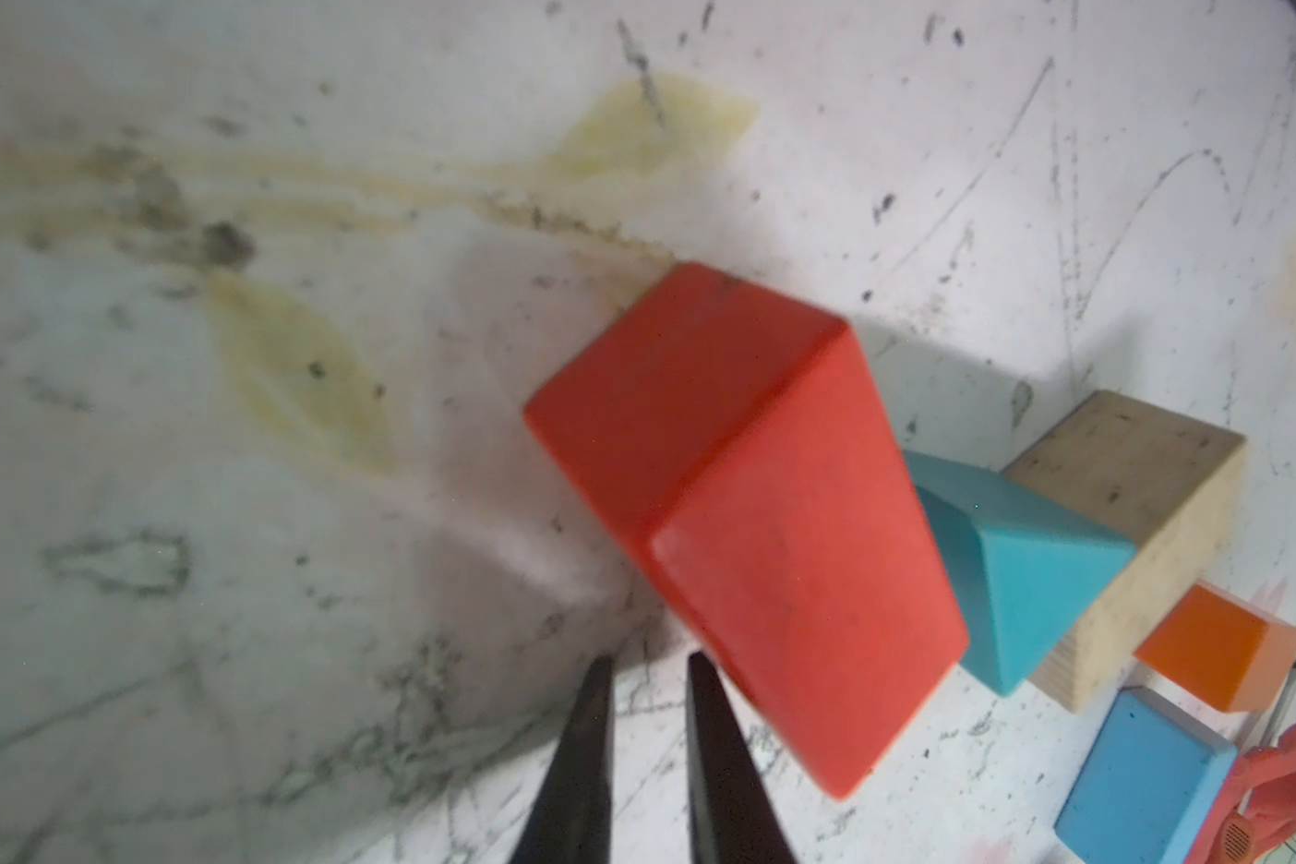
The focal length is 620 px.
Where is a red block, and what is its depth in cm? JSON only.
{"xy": [809, 556], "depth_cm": 6.4}
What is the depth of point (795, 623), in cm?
6.6
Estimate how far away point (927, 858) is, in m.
0.180
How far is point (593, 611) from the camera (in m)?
0.092
